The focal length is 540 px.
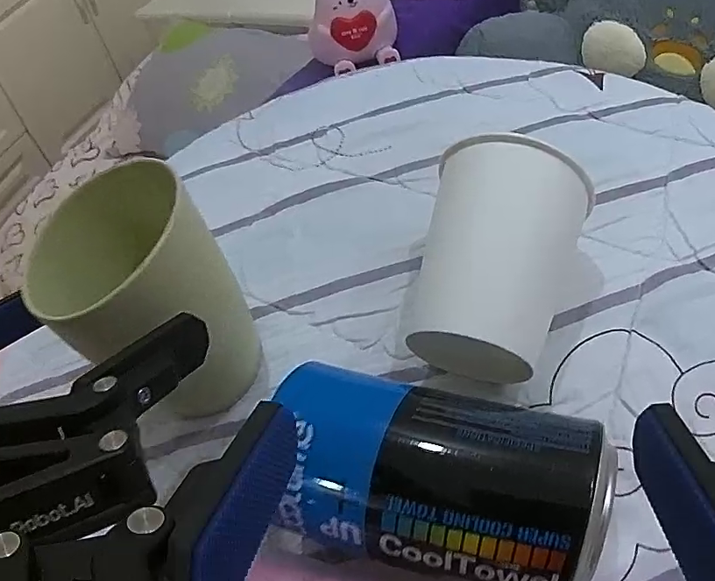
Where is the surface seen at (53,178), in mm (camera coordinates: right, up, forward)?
(-812, 276, 1235)

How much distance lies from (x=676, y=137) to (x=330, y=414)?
263 mm

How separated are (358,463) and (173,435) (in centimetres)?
12.7

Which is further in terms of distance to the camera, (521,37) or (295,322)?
(521,37)

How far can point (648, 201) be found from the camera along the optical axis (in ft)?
0.83

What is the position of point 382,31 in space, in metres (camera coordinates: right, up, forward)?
(0.021, 0.319, 0.615)

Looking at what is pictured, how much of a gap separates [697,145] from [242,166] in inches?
11.47

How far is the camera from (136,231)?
226 millimetres

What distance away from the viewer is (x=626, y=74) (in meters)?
0.64

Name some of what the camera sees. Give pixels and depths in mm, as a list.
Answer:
- white paper cup (499, 259): 194 mm

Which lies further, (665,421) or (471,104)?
(471,104)

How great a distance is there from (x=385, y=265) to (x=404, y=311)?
3.0cm

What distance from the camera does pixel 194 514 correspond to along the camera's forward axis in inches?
3.18

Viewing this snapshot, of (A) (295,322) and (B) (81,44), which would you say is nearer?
(A) (295,322)

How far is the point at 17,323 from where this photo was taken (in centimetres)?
20.0

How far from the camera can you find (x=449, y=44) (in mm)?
710

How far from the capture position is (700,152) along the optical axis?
264 millimetres

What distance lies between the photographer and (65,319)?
166 mm
